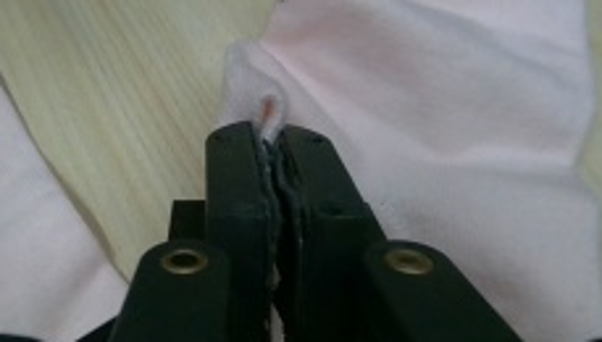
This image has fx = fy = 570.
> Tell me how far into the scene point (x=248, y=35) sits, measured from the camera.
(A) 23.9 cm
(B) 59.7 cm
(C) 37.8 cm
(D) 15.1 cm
(D) 15.1 cm
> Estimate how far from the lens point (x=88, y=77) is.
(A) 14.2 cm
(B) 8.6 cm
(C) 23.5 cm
(A) 14.2 cm
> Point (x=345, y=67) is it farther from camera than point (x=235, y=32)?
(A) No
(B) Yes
(A) No
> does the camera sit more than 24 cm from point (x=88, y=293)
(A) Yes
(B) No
(B) No
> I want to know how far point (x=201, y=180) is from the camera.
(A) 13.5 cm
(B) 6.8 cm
(A) 13.5 cm
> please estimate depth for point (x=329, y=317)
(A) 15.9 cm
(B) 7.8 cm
(B) 7.8 cm
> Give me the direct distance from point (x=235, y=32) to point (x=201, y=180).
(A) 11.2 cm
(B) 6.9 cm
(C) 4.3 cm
(C) 4.3 cm
